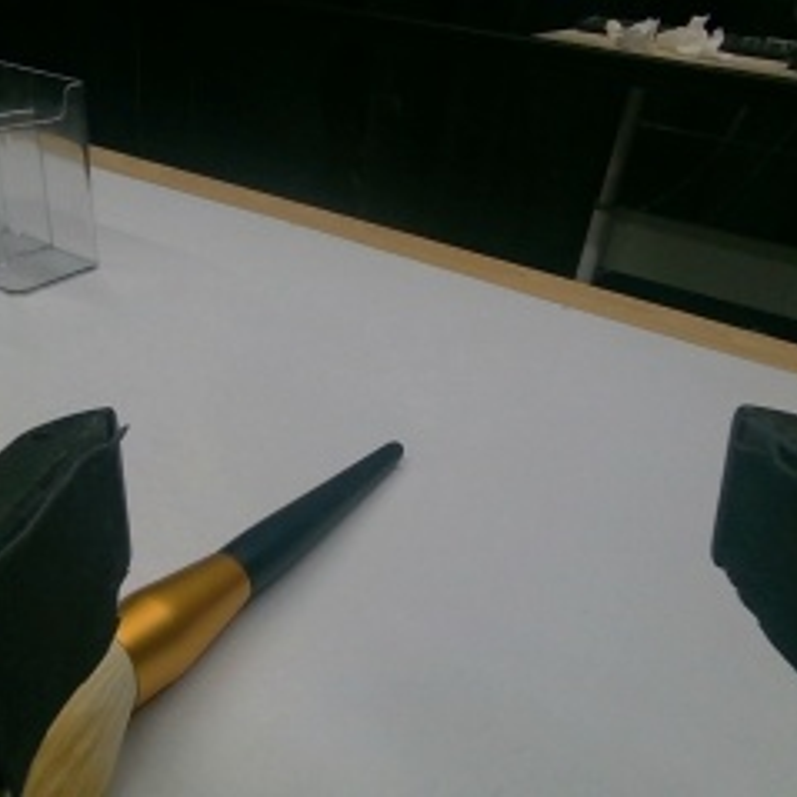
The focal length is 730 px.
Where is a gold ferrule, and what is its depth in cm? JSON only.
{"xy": [178, 615], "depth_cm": 19.0}
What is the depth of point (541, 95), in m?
1.566
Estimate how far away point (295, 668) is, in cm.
20.3
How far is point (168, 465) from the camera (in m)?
0.273
